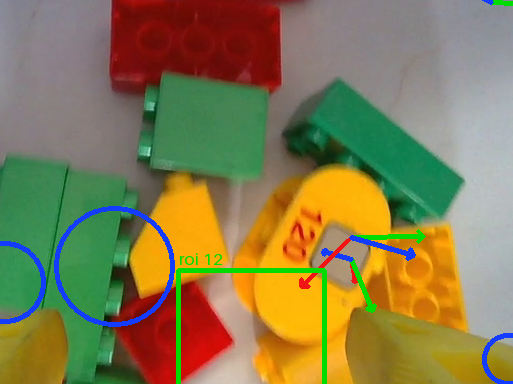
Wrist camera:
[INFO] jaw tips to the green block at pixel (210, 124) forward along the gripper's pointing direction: 6.6 centimeters.
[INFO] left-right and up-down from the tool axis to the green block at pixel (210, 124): 0.2 centimeters to the right, then 2.7 centimeters up.
